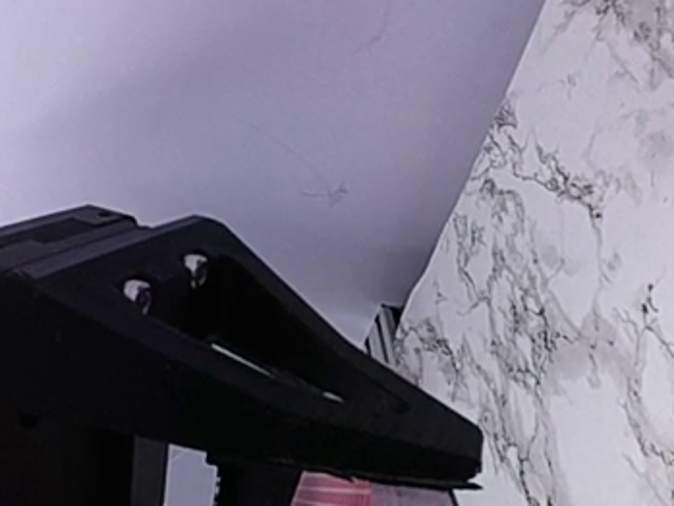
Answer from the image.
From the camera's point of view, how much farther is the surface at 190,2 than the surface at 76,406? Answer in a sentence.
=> Along the optical axis, the surface at 190,2 is offset behind the surface at 76,406 by 38.3 cm.
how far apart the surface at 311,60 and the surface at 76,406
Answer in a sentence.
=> The direct distance between the surface at 311,60 and the surface at 76,406 works out to 45.3 cm.
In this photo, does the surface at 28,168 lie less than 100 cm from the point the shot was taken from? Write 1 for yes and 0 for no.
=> 1
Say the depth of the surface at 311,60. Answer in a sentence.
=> Measured from the camera, the surface at 311,60 is 51.2 cm away.
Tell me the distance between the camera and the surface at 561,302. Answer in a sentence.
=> Along the camera's viewing axis, the surface at 561,302 is 35.3 cm out.
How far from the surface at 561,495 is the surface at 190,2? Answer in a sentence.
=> The estimated distance from the surface at 561,495 to the surface at 190,2 is 42.1 cm.
